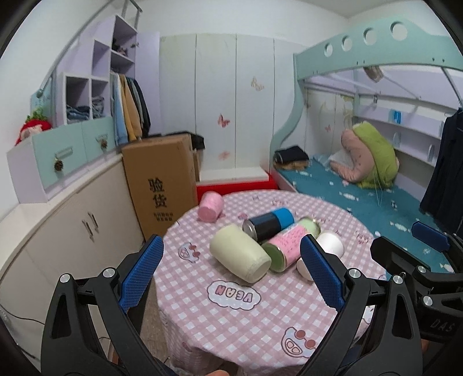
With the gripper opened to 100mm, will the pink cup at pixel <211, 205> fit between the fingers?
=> yes
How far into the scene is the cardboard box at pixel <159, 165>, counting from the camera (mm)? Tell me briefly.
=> Approximately 1036mm.
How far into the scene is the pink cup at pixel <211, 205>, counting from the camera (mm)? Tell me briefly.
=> About 470mm.
